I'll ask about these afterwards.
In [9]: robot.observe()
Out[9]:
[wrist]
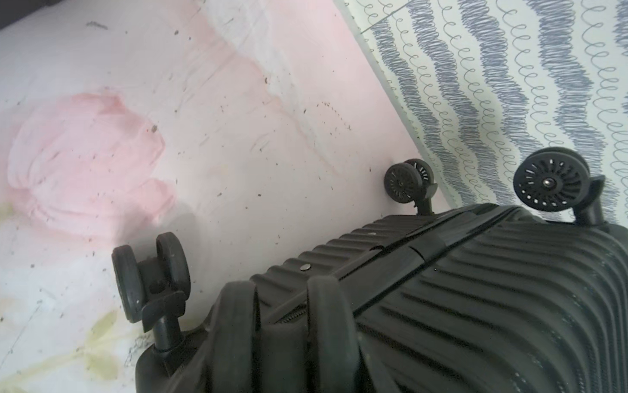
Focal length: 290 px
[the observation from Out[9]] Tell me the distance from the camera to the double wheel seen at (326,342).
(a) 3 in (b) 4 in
(a)
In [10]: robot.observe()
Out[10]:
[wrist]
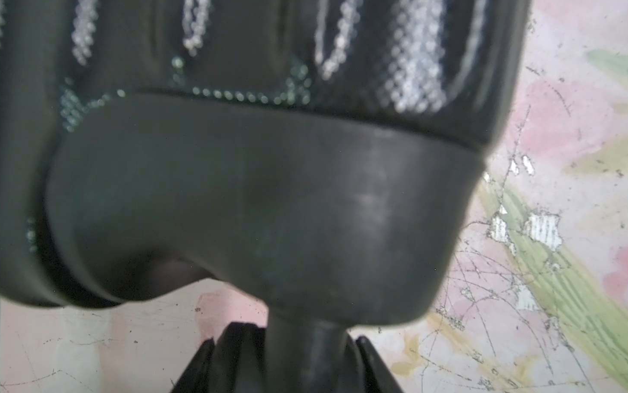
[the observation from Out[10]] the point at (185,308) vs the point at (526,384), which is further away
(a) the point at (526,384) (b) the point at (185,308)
(b)
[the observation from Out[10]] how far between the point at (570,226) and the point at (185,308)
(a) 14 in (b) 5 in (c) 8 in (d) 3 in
(a)
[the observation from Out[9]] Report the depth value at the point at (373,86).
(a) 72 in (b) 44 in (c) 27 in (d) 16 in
(d)
